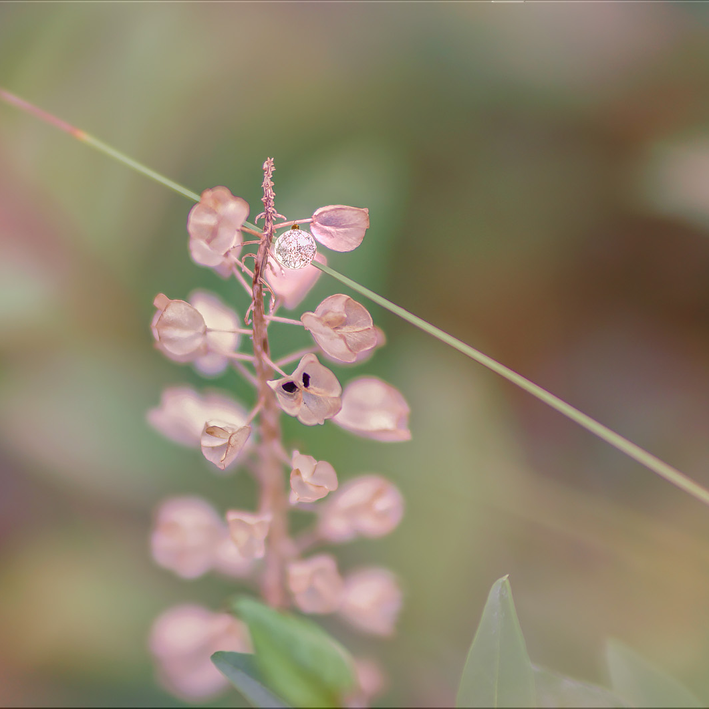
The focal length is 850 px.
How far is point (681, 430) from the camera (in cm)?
9.1
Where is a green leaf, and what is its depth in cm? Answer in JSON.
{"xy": [297, 656], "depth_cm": 4.7}
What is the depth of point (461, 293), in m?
0.094
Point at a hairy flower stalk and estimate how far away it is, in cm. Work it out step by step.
Position in the image: (268, 417)
Edges: (268, 158), (276, 605)
Size in pixels = sqrt((276 - 268)^2 + (605 - 158)^2) = 447 px
Physical size: about 2.7 cm
Depth = focal length * physical size / size in pixels = 850 * 2.7 / 447 = 5.1 cm
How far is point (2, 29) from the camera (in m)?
0.089
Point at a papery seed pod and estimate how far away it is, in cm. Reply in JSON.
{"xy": [195, 649], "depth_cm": 5.7}
